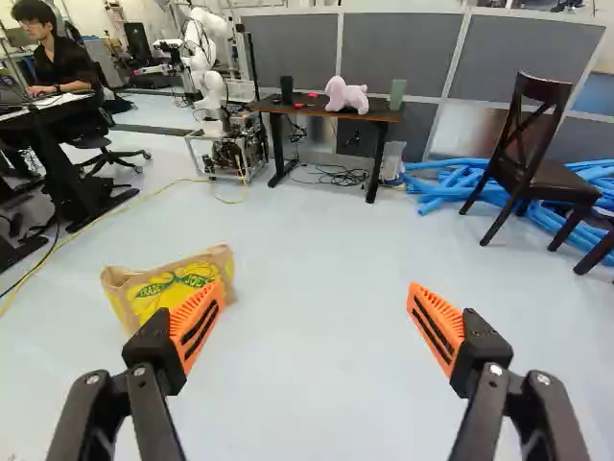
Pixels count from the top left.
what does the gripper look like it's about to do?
probably pick something up off the floor

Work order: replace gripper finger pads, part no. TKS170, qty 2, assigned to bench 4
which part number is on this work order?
TKS170

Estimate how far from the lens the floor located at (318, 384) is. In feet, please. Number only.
2.8

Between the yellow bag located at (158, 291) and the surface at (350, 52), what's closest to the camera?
yellow bag located at (158, 291)

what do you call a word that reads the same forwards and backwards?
a palindrome

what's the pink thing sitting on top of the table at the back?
a plush toy

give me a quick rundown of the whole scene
It's a lab-type room with a pale floor, seen from between two orange gripper fingers, with a paper bag lying on the floor at left. At the back there's a white robot arm and a dark table with a pink plush toy on it, in front of grey partitions. Someone is working at a desk on the left, and a dark wooden chair and a pile of blue tubes are on the right.

